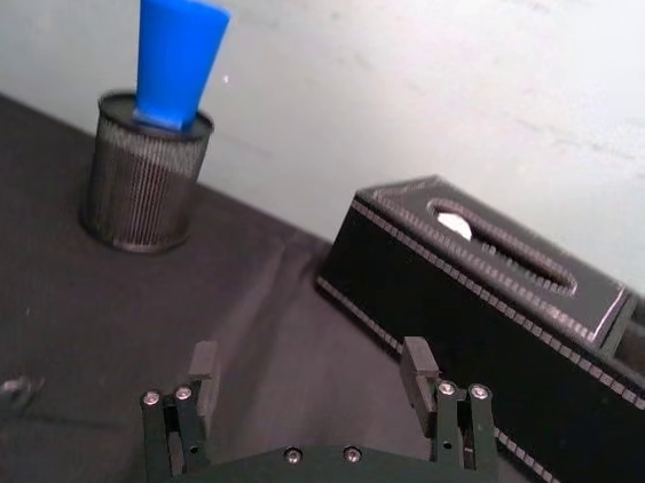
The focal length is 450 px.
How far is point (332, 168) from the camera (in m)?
0.681
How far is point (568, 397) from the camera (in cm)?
24.7
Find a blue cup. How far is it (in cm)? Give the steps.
Position in the image: (182, 28)
Opposite edges: (139, 51), (209, 73)
Span in pixels = √((209 - 139)² + (73 - 51)²) = 73 px
Actual span ≈ 4.9 cm
Depth = focal length · actual span / span in pixels = 450 · 4.9 / 73 = 30.2 cm
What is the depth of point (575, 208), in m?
0.582
